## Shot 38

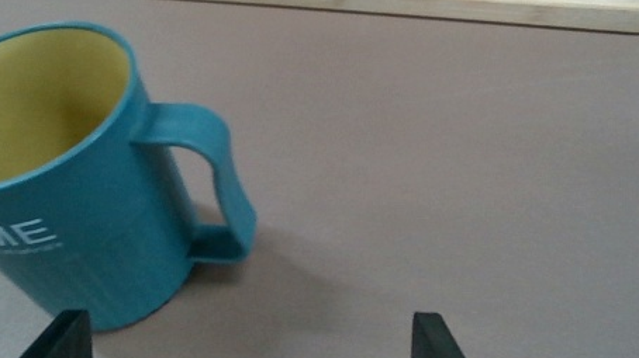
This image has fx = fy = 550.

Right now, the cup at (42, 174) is 7.9 centimeters from the gripper tips.
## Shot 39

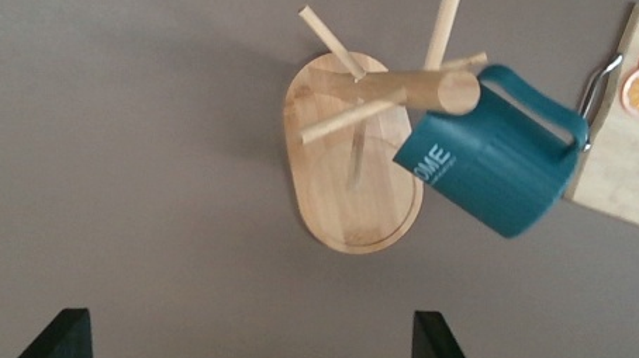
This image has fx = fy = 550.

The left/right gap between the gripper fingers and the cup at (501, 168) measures 14.5 centimeters right.
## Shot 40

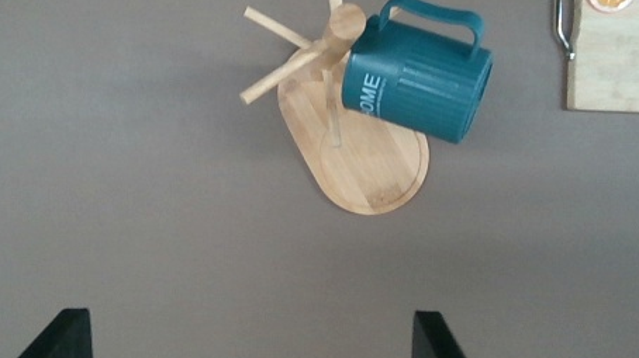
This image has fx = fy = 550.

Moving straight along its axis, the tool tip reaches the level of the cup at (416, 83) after 24.2 centimeters.
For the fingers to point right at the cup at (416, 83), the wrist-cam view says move up.
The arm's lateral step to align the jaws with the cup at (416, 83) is 10.5 centimeters right.
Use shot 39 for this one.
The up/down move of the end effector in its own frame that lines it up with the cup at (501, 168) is 2.7 centimeters up.
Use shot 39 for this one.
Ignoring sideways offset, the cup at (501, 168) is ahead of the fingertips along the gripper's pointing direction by 17.8 centimeters.
